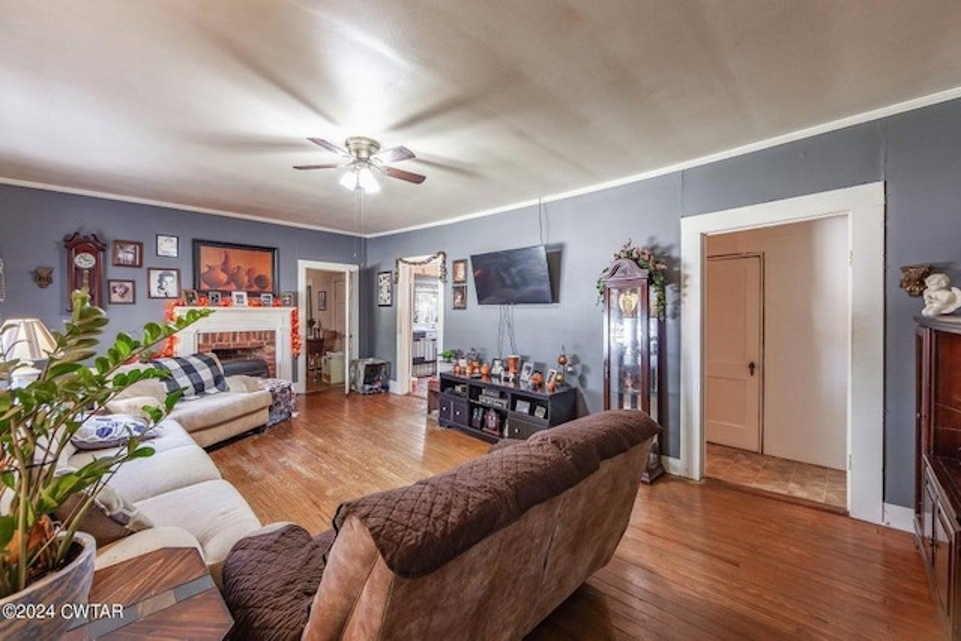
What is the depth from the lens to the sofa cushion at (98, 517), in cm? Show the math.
Opposite edges: (54, 513), (151, 527)
True span across the view ≈ 36.7 cm
Span in the image = √((151 - 54)² + (527 - 513)²) = 98 px
Focal length ≈ 410 px
Depth = focal length · true span / span in the image = 410 · 36.7 / 98 = 153.5 cm
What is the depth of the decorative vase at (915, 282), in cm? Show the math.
Opposite edges: (900, 270), (935, 270)
True span across the view ≈ 20.5 cm
Span in the image = 935 - 900 = 35 px
Depth = focal length · true span / span in the image = 410 · 20.5 / 35 = 240.1 cm
